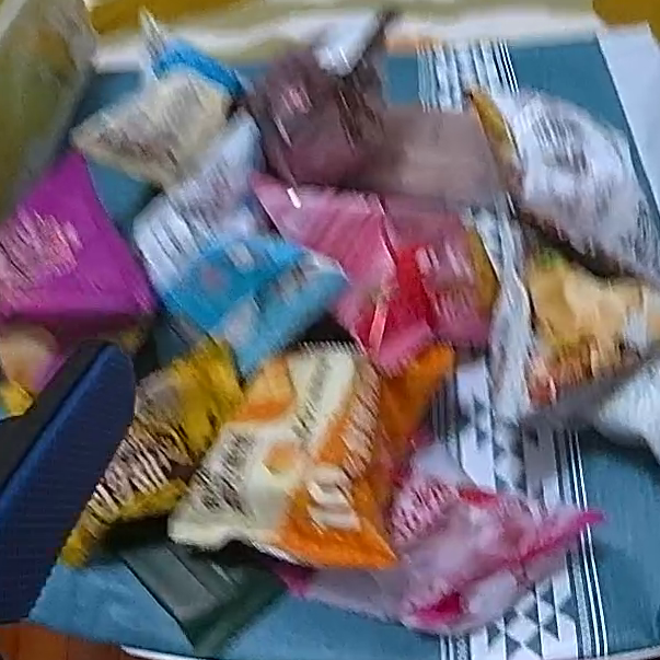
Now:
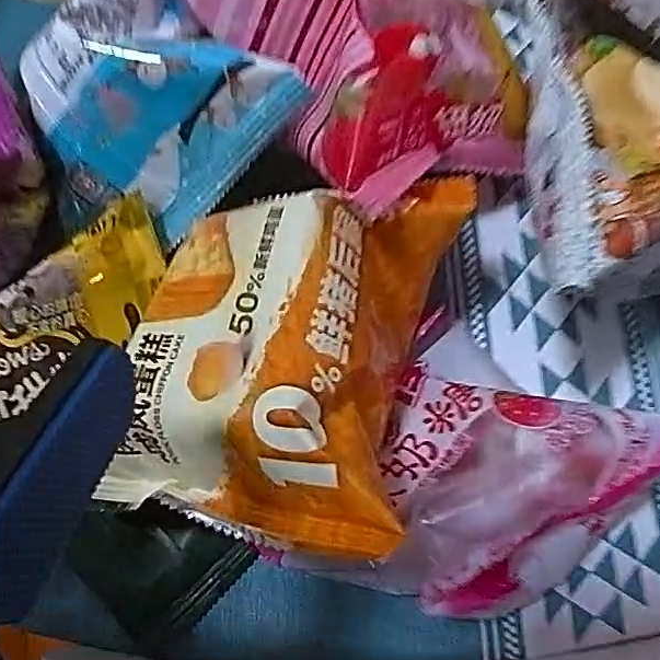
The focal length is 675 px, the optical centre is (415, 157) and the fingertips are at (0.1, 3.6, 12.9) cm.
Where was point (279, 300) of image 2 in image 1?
[326, 417]
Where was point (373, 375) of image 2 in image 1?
[382, 468]
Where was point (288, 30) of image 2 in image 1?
[336, 241]
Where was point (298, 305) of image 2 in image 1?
[338, 421]
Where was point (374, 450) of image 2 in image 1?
[380, 514]
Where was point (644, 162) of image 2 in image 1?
[562, 344]
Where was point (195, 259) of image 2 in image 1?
[268, 387]
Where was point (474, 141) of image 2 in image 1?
[457, 321]
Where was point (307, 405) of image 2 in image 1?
[342, 479]
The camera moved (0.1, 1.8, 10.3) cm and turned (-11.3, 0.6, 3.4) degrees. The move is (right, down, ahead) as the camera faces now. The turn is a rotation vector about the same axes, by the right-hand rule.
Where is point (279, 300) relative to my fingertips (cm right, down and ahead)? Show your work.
In image 1: (326, 417)
Lens distortion: large, but it mostly cancels out here
Without the rotation = (326, 417) rotated by (11.3, -0.6, -3.4) degrees = (335, 278)
Shift in x = 335 - 279 = 56 px
Pixels from centre = 335 - 415 = -80 px
Depth = (focal length * move right - pixels from centre * move ahead) / shift = (675 * 0.1 - (-80) * 10.3) / 56 = (67.5 - (-824)) / 56 = 891.5 / 56 = 15.9 cm
Right of the camera: about -3.3 cm
Down from the camera: about 3.5 cm
Offset = (right, down, depth) - fingertips = (-3.3, 3.5, 15.9) - (0.1, 3.6, 12.9) = (-3.4, -0.1, 3.0) cm
Between the fingers? no
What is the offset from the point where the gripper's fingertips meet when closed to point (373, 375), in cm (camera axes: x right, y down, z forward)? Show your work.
In image 1: (382, 468)
Lens distortion: too large to triangulate
Depth by eye: about 16.6 cm
Right of the camera: about -1.1 cm
Down from the camera: about 5.6 cm
Offset = (right, down, depth) - fingertips = (-1.1, 5.6, 16.6) - (0.1, 3.6, 12.9) = (-1.2, 2.0, 3.7) cm
Between the fingers? no
